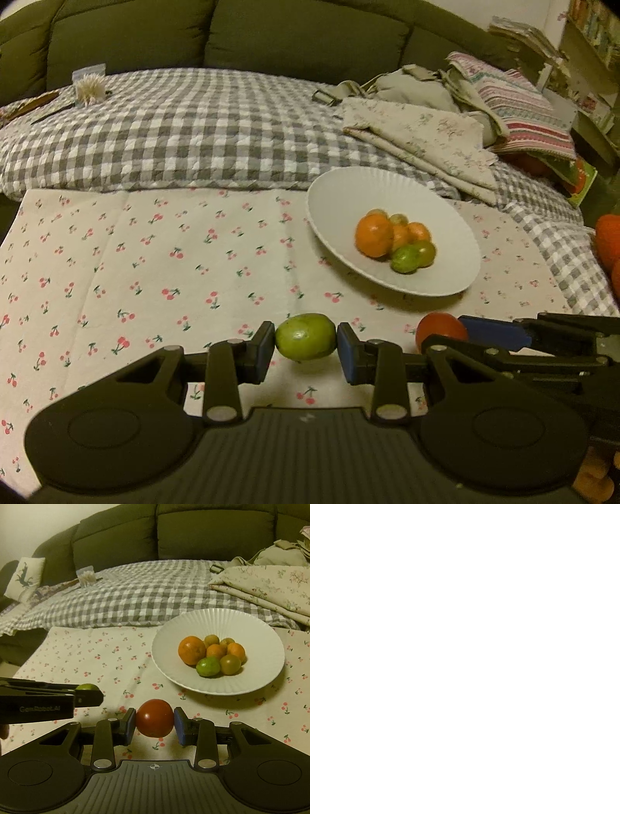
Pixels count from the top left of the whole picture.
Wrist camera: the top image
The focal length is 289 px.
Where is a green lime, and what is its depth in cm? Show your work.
Position in the image: (305, 337)
Endpoints: (301, 314), (309, 360)
Span in pixels = √((309 - 301)² + (360 - 314)²) = 47 px
Real span ≈ 2.5 cm
Depth = focal length × real span / span in pixels = 289 × 2.5 / 47 = 15.4 cm
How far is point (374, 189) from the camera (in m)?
0.366
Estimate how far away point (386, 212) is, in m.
0.331
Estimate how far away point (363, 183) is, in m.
0.364
